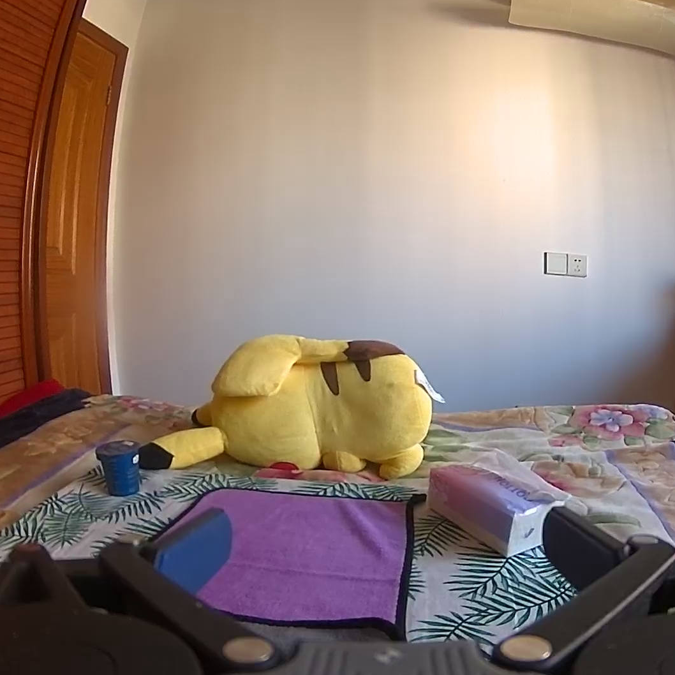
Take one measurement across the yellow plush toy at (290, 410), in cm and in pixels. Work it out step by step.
Physical size ≈ 21.6 cm
Edge pixels: (288, 462), (293, 336)
Apparent size = √((293 - 288)² + (462 - 336)²) = 126 px
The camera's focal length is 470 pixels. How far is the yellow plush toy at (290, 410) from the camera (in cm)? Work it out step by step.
Depth = focal length · physical size / apparent size = 470 · 21.6 / 126 = 80.6 cm
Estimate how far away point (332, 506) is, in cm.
59.3
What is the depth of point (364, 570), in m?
0.452
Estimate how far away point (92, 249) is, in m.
1.662
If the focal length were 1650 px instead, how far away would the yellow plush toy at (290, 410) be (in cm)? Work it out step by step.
Depth = focal length · physical size / apparent size = 1650 · 21.6 / 126 = 282.9 cm
